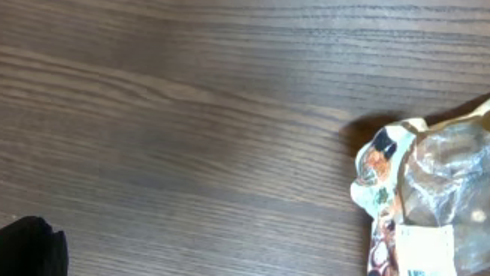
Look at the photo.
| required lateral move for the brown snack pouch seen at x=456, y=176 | Right |
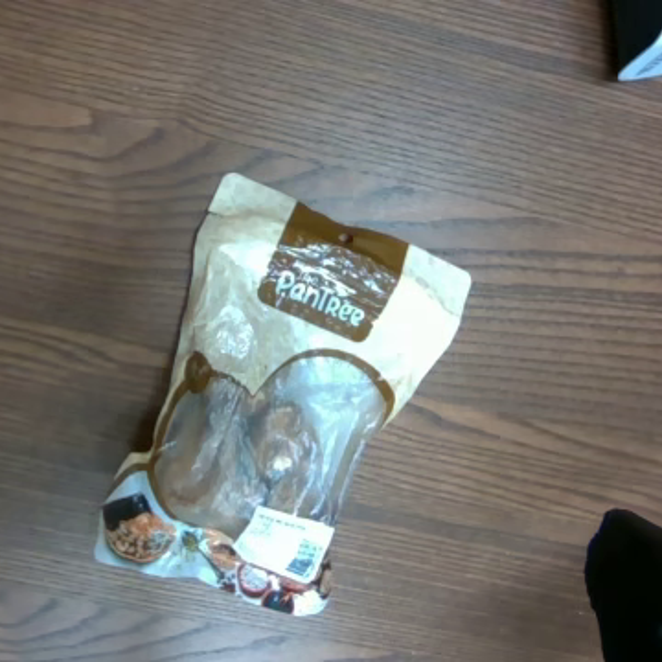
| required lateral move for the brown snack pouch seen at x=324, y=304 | Right |
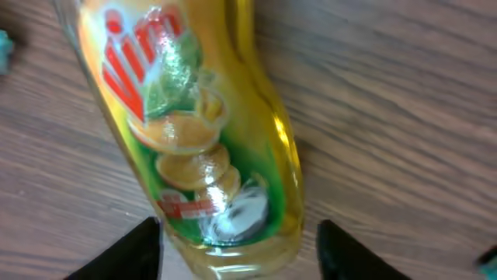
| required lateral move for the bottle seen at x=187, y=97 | Left |
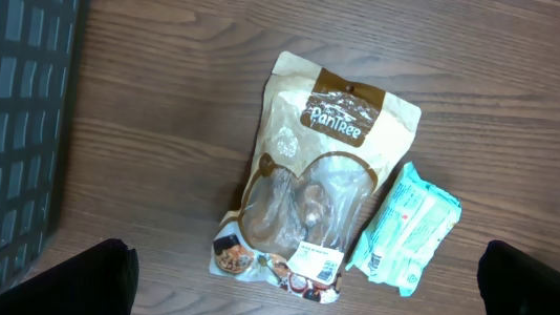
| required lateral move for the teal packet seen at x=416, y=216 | Right |
